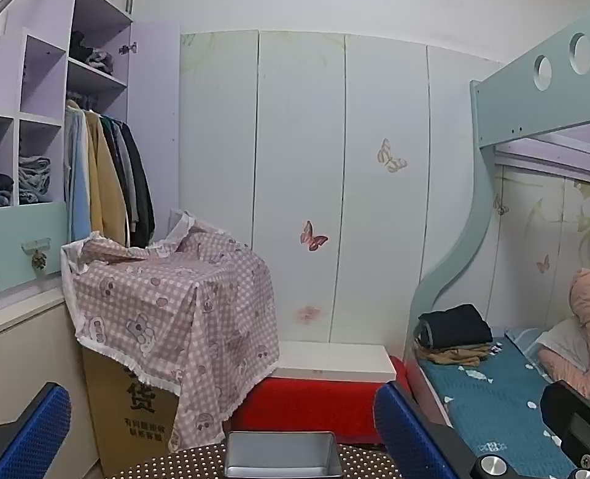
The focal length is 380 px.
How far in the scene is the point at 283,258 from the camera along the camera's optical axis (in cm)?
176.5

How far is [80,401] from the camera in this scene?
3.502ft

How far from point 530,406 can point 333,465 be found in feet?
3.714

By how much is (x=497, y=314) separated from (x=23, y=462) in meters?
2.027

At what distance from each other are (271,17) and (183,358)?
5.242 feet

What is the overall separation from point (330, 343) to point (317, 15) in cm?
160.5

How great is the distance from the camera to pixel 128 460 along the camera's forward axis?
1.113 metres

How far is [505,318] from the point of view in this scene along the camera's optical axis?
172.8cm

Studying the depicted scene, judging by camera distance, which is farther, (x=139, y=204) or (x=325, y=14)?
(x=325, y=14)

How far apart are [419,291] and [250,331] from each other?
2.724 ft

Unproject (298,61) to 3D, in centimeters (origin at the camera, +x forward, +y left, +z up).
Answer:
(166.3, -4.3, 83.9)

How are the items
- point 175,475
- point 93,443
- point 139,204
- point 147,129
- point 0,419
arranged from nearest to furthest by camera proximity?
1. point 175,475
2. point 0,419
3. point 93,443
4. point 139,204
5. point 147,129

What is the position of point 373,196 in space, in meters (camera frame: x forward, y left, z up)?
(1.715, -0.363, 0.197)

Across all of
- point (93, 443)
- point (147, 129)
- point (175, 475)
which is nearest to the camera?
point (175, 475)

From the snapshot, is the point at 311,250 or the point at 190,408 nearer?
the point at 190,408

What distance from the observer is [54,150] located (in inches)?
44.81

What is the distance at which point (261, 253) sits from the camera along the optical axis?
1.765 metres

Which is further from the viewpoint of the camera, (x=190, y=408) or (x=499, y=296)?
(x=499, y=296)

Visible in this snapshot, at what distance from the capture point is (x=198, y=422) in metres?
0.939

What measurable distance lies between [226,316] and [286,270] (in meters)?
0.629

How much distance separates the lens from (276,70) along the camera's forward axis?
5.488ft

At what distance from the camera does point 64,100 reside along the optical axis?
1119 millimetres

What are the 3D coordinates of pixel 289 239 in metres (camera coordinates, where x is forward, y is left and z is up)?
(1.755, 0.025, -0.001)
